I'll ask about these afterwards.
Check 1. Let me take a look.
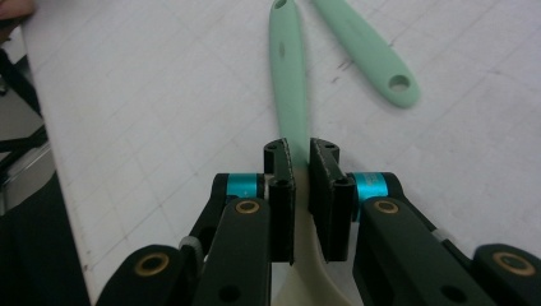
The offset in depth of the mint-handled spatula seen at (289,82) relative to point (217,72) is -1 inch.
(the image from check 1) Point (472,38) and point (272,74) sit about 3 inches from each other.
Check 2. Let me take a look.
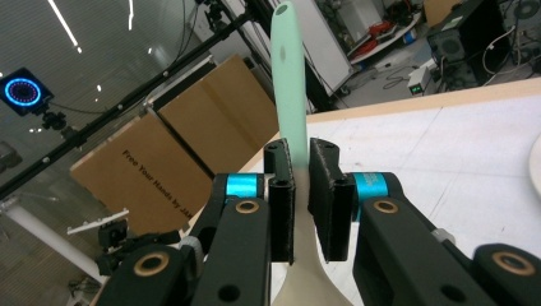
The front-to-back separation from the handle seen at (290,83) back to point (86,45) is 89 inches.
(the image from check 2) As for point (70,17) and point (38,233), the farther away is point (70,17).
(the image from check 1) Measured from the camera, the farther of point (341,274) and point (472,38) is point (472,38).
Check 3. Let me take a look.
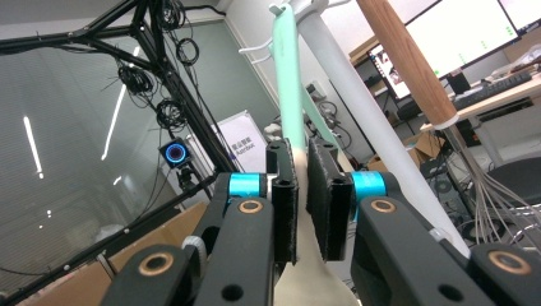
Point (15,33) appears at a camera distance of 97 inches.
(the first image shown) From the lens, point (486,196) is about 4 inches away.
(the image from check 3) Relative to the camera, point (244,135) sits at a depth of 102 inches.
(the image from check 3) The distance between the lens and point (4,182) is 87 inches.
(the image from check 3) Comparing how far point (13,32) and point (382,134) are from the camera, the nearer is point (382,134).
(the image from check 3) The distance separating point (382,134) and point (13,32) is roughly 135 inches.
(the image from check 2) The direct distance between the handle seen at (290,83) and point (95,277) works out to 100 inches.
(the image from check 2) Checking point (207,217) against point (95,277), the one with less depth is point (207,217).
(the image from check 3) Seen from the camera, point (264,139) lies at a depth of 110 inches.
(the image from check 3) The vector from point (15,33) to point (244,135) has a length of 87 inches.
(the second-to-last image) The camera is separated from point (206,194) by 83 inches.
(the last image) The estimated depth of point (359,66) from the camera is 123 inches.
